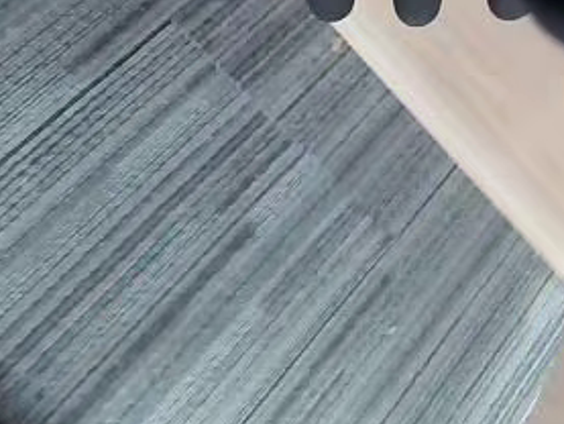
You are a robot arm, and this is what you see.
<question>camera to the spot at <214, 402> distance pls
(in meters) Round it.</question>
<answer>About 0.62 meters.</answer>
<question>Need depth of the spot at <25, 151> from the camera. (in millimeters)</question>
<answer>About 575 millimeters.</answer>
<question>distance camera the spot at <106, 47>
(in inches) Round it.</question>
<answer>About 23 inches.</answer>
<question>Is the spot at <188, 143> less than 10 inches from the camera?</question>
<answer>No.</answer>
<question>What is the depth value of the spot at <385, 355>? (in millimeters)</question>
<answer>About 659 millimeters.</answer>
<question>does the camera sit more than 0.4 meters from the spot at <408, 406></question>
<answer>Yes.</answer>
